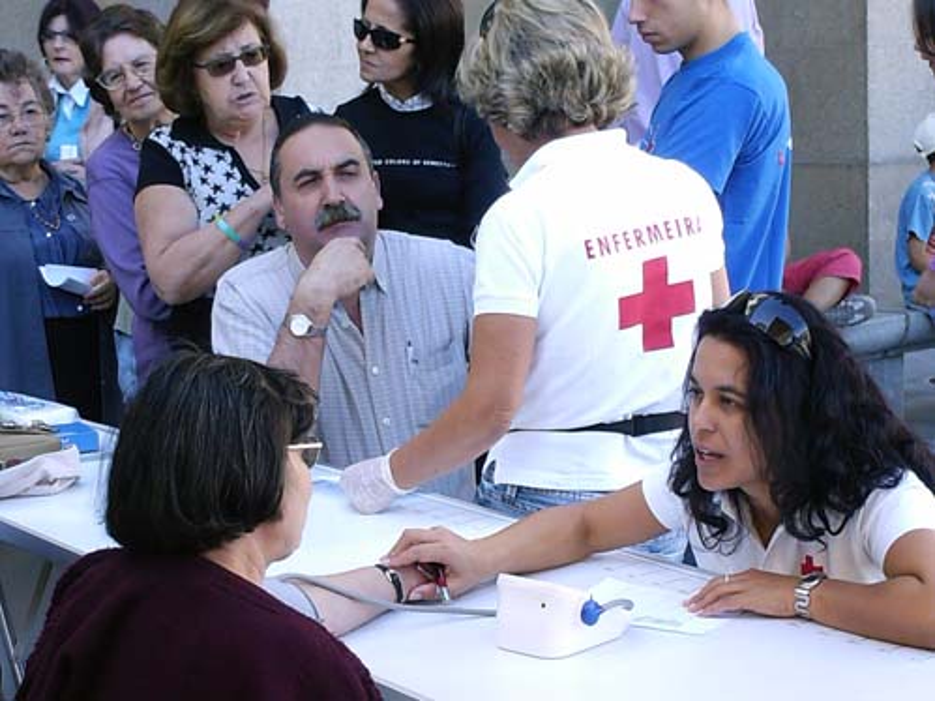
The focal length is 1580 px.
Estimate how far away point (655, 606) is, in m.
2.17
